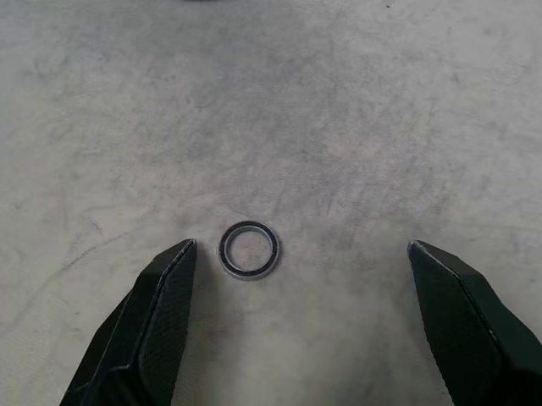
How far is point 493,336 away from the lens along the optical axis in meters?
0.064

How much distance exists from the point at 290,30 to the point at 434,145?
3.40 inches

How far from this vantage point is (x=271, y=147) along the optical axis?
5.04 inches

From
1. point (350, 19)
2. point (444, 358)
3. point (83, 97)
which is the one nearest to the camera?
point (444, 358)

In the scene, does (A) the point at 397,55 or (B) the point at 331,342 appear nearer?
(B) the point at 331,342

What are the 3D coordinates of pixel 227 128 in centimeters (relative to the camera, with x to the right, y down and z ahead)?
(-1.6, -2.9, 13.2)

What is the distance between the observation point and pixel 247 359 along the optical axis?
0.094m

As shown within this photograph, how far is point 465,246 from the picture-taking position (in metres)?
0.110

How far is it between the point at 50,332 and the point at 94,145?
68 millimetres

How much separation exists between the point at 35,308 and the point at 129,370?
2.28 inches

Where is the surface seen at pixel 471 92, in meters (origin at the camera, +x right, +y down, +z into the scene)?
(0.088, -0.048, 0.143)

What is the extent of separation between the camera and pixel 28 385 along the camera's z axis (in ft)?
0.293

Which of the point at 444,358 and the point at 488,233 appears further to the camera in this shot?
the point at 488,233

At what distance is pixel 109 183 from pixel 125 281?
0.124 ft

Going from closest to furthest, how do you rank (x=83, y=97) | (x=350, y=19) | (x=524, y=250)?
(x=524, y=250) → (x=83, y=97) → (x=350, y=19)

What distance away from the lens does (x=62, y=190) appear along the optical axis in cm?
11.8

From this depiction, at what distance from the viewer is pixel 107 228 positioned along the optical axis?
0.366 ft

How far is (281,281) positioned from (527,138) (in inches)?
4.51

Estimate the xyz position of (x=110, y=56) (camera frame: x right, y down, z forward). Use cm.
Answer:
(-7.2, -6.7, 15.2)

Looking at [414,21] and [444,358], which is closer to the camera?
[444,358]

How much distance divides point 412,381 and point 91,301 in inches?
3.75

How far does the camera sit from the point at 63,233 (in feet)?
0.362

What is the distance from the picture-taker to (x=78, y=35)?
0.158 meters
